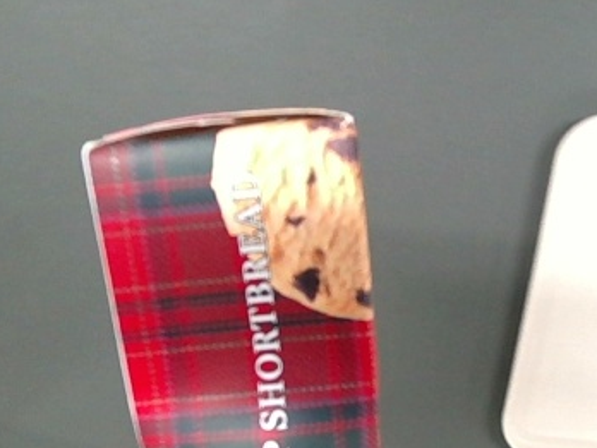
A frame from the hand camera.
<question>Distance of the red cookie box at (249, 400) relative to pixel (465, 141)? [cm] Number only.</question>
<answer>40.5</answer>
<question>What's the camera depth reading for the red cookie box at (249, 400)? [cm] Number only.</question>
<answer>9.4</answer>
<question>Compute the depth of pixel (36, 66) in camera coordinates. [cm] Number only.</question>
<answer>47.5</answer>
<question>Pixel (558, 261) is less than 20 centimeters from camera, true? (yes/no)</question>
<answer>No.</answer>
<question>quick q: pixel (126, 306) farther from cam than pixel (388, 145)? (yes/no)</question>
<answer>No.</answer>
